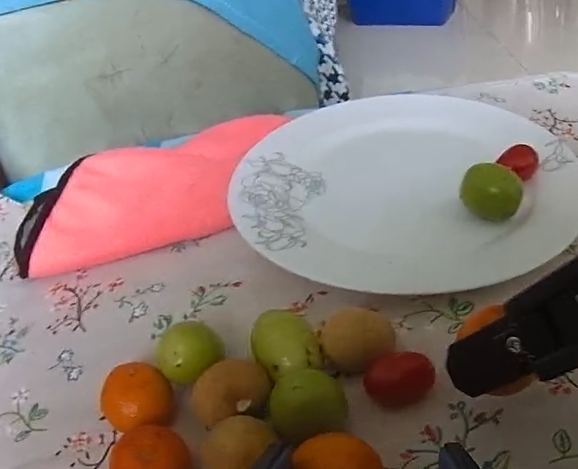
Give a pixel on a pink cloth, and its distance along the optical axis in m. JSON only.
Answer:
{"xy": [135, 201], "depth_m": 0.333}

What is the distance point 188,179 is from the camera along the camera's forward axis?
0.338 meters

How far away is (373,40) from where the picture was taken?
1666 millimetres

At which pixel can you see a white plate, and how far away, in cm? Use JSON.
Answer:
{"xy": [369, 260], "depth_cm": 25.9}

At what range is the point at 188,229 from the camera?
32.2 cm

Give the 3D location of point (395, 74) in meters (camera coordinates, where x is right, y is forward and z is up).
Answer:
(0.267, 1.381, 0.427)

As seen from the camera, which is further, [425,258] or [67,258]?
[67,258]

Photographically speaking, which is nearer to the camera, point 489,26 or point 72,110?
point 72,110

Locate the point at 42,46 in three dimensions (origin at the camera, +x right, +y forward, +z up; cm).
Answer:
(-22.4, 43.8, 17.5)

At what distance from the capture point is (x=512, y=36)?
156.8cm

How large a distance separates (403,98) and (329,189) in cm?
10.9

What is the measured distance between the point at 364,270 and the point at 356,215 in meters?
0.055

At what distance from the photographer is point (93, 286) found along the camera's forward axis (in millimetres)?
309

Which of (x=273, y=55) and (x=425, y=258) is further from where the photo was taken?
(x=273, y=55)

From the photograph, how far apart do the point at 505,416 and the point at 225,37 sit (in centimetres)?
37.4

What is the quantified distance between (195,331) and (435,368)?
99mm

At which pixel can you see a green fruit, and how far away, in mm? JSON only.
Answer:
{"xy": [491, 192], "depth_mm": 266}

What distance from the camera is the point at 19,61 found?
0.445 metres

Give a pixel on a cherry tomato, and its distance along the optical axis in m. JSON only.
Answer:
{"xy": [519, 159], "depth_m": 0.292}

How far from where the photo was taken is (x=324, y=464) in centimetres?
15.7

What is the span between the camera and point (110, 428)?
0.718ft
